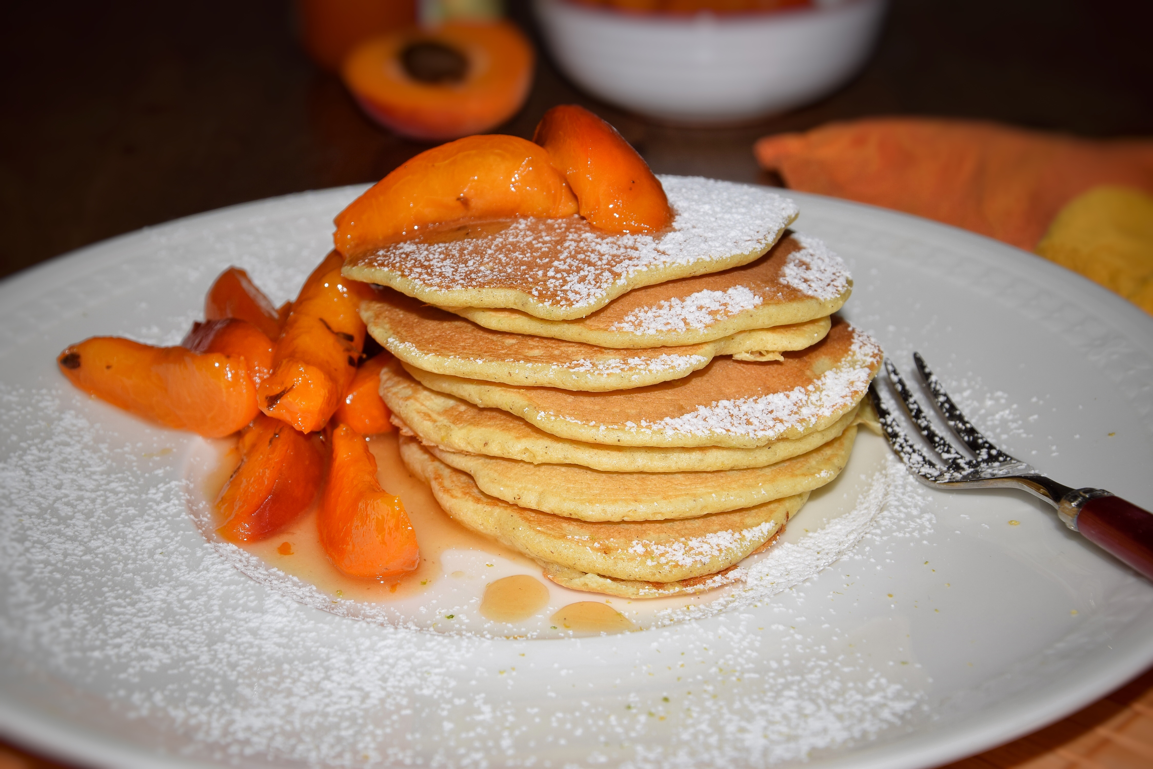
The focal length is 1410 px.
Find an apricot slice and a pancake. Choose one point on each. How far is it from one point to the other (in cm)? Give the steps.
Apricot slice: pixel (456, 191), depth ≈ 30.1 cm
Pancake: pixel (554, 450), depth ≈ 28.0 cm
Gap in the image plane ≈ 5.8 cm
Depth gap = 30.1 - 28.0 = 2.1 cm
Straight-line distance = √(gap in the image plane² + depth gap²) = √(5.8² + 2.1²) = 6.2 cm
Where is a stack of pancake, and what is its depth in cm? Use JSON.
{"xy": [622, 384], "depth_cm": 27.1}
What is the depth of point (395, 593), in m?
0.281
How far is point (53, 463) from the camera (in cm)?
29.7
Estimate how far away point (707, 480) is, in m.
0.284
